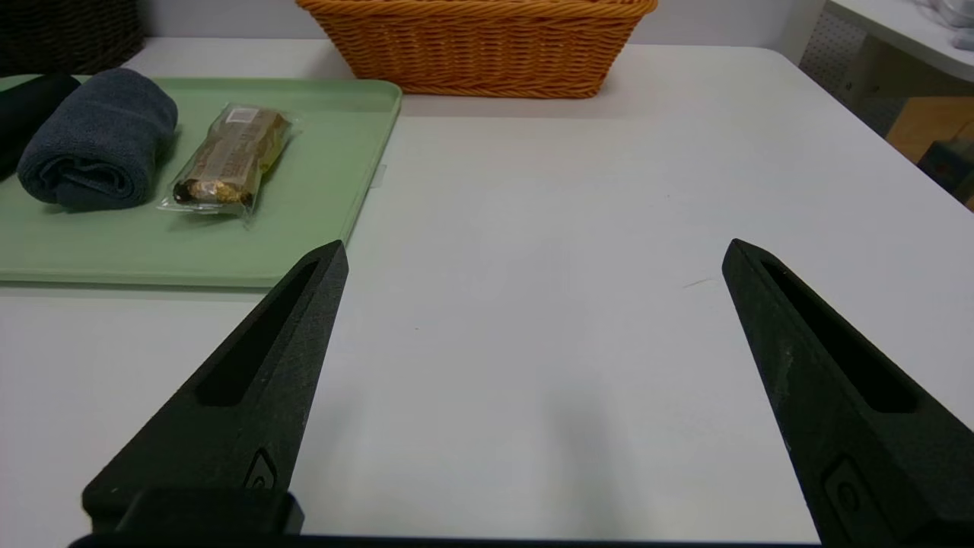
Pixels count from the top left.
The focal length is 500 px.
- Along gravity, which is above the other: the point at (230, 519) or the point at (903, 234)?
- The point at (230, 519).
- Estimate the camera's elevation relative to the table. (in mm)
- 183 millimetres.
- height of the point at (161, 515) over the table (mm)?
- 128 millimetres.
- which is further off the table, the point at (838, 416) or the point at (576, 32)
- The point at (838, 416).
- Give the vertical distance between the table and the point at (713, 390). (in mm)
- 0 millimetres.
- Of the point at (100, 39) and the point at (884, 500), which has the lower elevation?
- The point at (100, 39).
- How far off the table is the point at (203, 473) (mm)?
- 124 millimetres.
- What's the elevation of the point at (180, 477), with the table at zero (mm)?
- 124 millimetres.
